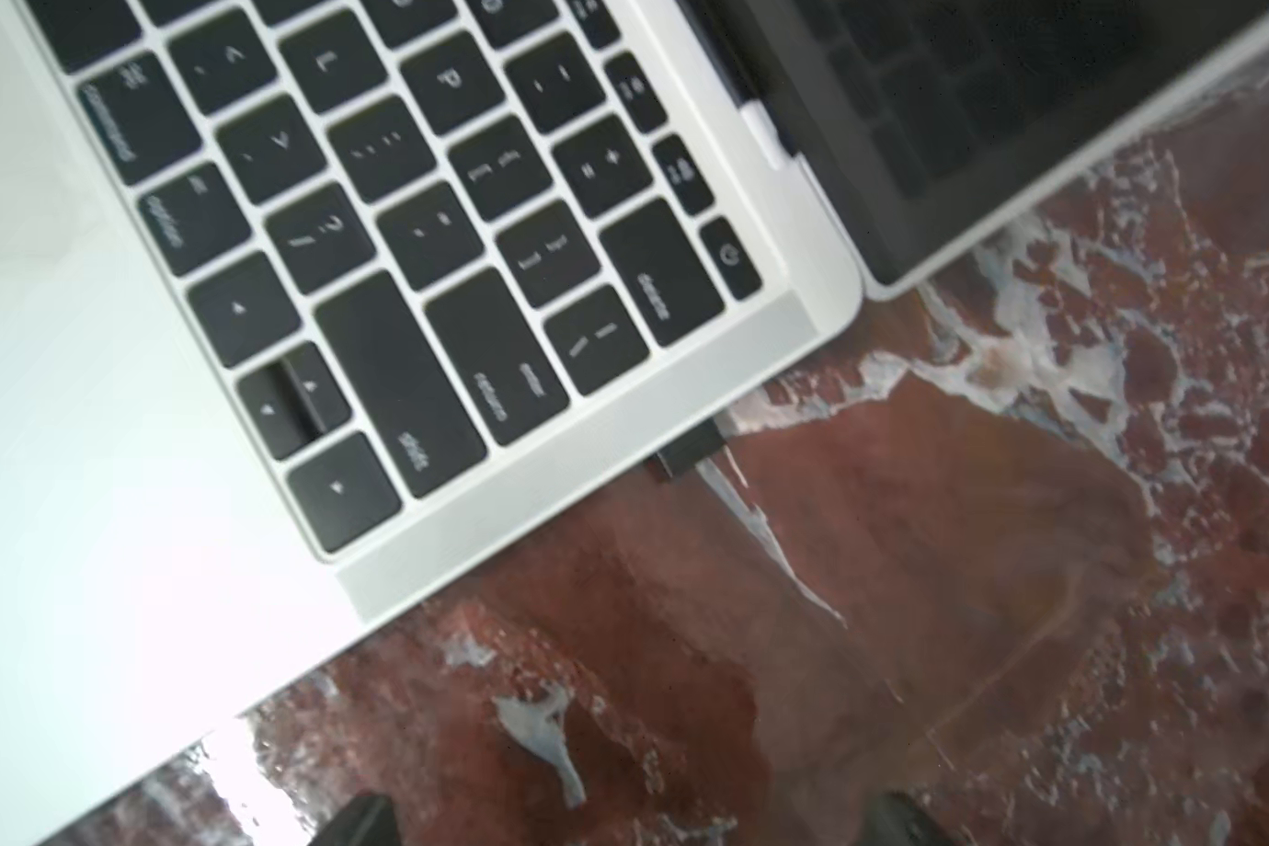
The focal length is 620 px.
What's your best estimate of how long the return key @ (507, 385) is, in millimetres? about 30 millimetres
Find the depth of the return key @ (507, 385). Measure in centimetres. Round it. about 12 centimetres
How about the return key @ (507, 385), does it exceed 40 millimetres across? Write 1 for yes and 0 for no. 0
